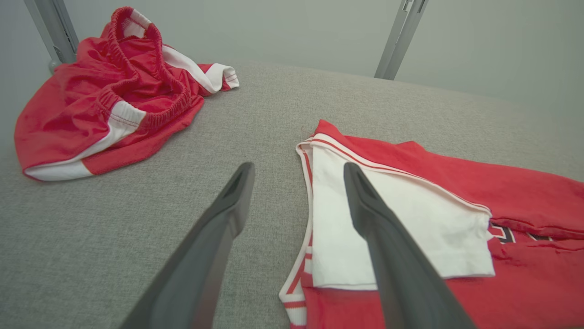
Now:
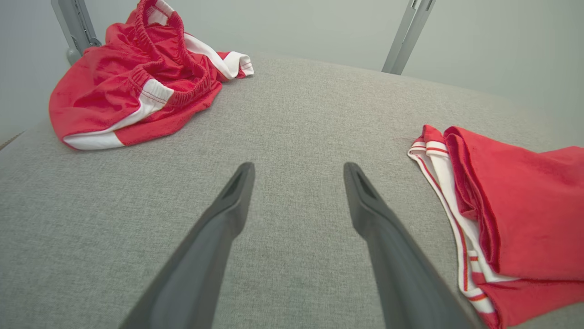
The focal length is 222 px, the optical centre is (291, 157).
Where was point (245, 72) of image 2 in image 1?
[230, 84]
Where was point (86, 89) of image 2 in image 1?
[56, 111]
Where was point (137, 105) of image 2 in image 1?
[106, 130]
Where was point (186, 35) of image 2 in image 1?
[165, 48]
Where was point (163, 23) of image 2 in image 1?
[140, 35]
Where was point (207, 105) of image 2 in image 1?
[186, 124]
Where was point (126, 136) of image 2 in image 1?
[94, 164]
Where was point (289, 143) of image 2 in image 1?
[276, 164]
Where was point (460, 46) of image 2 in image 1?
[454, 48]
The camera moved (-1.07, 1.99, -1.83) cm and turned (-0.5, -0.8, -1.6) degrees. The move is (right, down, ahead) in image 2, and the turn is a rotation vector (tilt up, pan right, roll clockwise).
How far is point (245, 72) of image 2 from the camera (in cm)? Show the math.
In image 1: (230, 84)
Lens distortion: small
With the camera's turn undone = (230, 84) rotated by (0.5, 0.8, 1.6) degrees = (235, 80)
Disparity in x = 235 - 245 = -10 px
Pixels from centre = 235 - 291 = -56 px
Depth = (focal length · move right - pixels from centre · move ahead) / disparity = (222 · (-1.07) - (-56) · (-1.83)) / (-10) = (-237.54 - 102.48) / (-10) = -340.02 / (-10) = 34.0 cm
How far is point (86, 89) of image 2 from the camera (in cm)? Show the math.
In image 1: (56, 111)
Lens distortion: too large to triangulate
Depth by eye ≈ 24.7 cm
